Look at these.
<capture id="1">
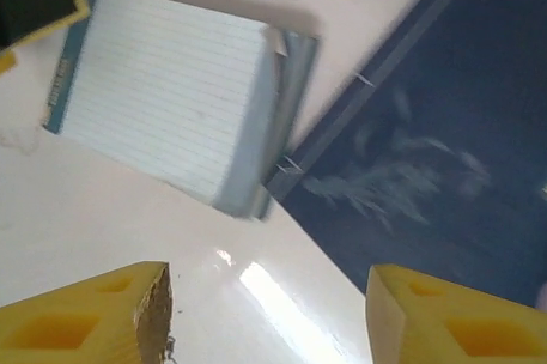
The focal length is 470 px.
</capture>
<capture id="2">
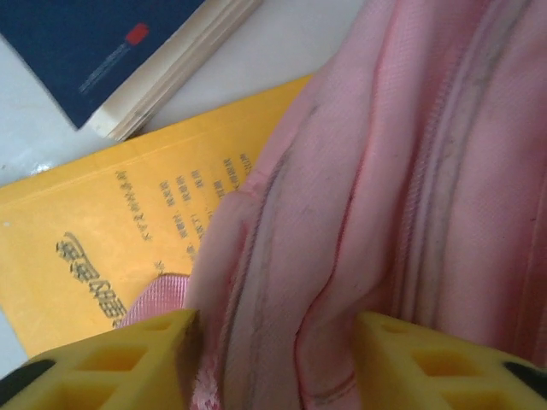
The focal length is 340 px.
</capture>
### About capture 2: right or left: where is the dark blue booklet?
left

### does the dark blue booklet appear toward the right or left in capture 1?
right

